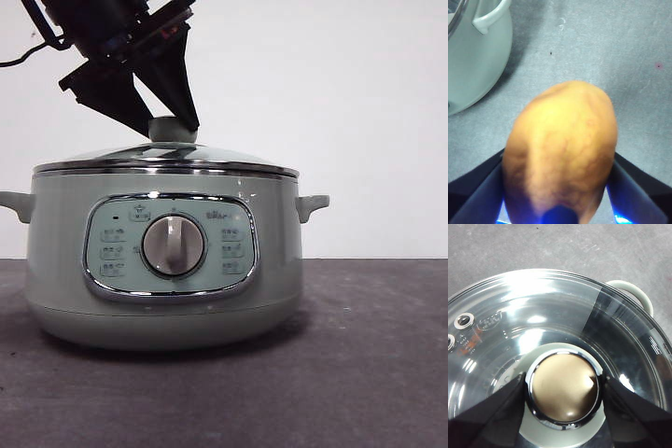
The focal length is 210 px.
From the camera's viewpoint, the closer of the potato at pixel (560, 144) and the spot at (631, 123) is the potato at pixel (560, 144).
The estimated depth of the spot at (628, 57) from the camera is 12.3 in.
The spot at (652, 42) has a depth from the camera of 12.3 in.
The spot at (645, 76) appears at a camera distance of 11.9 in.
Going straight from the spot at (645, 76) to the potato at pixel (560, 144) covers 10.1 in.
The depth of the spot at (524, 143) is 3.5 in.
